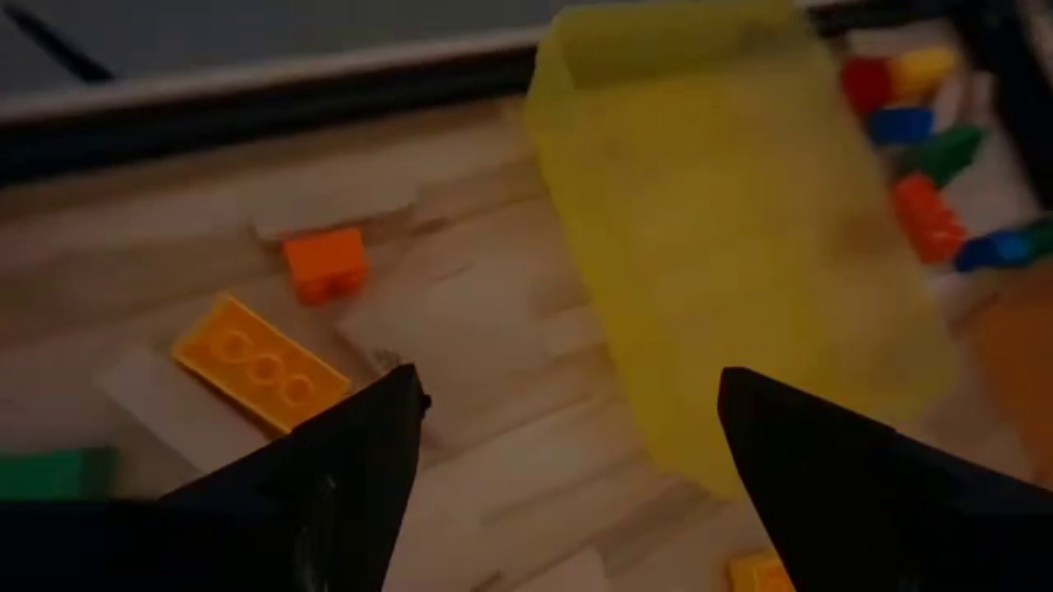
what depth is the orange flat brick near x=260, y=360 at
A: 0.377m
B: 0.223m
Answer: B
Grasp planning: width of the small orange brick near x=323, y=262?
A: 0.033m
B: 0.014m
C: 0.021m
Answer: A
